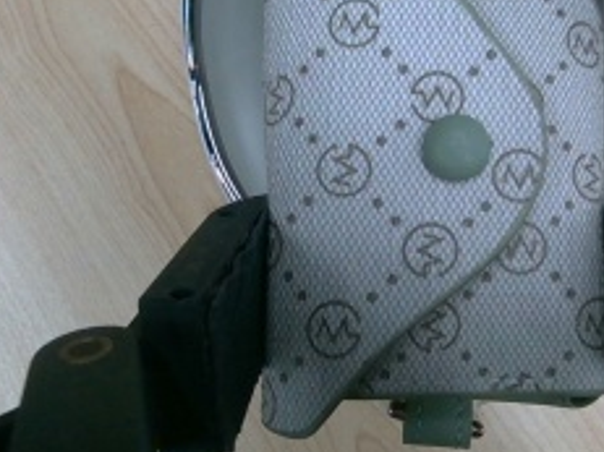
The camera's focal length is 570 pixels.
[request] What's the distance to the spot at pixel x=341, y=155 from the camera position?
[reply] From the viewpoint of this photo, the spot at pixel x=341, y=155 is 7.7 centimetres away.
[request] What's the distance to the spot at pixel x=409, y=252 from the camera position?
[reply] From the viewpoint of this photo, the spot at pixel x=409, y=252 is 7.5 centimetres away.
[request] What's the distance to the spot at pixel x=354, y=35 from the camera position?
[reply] From the viewpoint of this photo, the spot at pixel x=354, y=35 is 7.8 centimetres away.
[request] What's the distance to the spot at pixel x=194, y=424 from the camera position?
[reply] From the viewpoint of this photo, the spot at pixel x=194, y=424 is 7.1 centimetres away.
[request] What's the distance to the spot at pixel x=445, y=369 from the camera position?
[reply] From the viewpoint of this photo, the spot at pixel x=445, y=369 is 7.7 centimetres away.
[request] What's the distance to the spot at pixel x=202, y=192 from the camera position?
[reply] From the viewpoint of this photo, the spot at pixel x=202, y=192 is 20.5 centimetres away.
